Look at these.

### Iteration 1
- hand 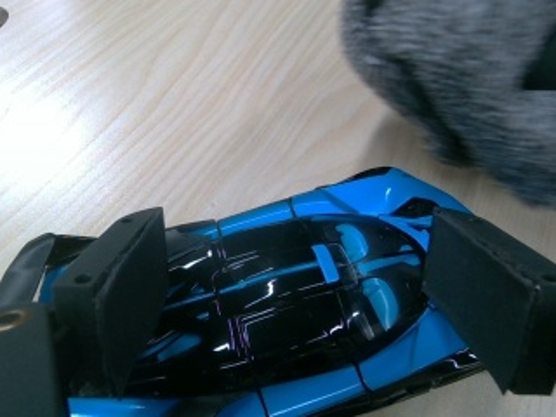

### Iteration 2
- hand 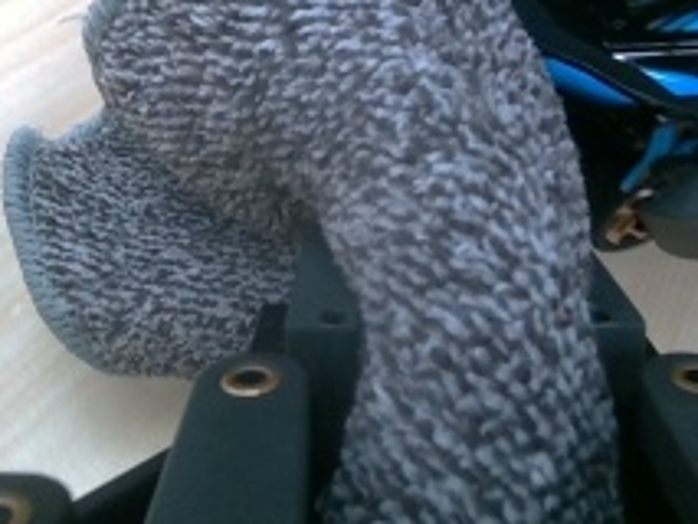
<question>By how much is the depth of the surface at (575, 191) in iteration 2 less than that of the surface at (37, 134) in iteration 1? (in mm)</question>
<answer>97</answer>
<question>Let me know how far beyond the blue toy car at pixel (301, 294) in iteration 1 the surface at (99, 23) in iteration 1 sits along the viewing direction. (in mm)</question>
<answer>152</answer>

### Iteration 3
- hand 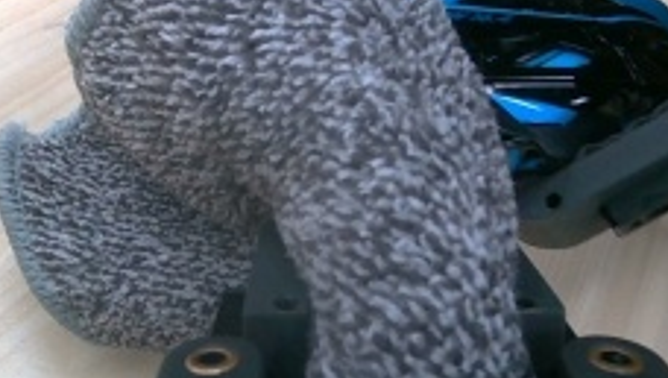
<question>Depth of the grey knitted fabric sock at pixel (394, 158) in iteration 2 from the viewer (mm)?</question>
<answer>81</answer>
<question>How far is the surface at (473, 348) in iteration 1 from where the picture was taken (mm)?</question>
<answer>77</answer>
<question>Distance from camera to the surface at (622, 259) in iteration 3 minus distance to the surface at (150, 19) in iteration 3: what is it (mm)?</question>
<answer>124</answer>
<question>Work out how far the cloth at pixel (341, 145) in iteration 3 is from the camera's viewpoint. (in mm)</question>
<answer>82</answer>
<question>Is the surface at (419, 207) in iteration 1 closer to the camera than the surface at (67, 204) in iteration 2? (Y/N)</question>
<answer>Y</answer>
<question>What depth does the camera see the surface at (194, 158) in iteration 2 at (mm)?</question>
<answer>102</answer>
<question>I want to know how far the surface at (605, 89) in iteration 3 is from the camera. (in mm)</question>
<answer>140</answer>
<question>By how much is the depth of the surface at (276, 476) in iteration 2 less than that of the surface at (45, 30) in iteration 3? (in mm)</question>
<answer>144</answer>
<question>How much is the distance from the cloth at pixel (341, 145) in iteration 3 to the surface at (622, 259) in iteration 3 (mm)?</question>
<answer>169</answer>
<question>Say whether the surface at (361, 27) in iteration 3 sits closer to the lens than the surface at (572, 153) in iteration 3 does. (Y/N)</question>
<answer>Y</answer>
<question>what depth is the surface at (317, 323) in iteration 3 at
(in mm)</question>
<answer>77</answer>
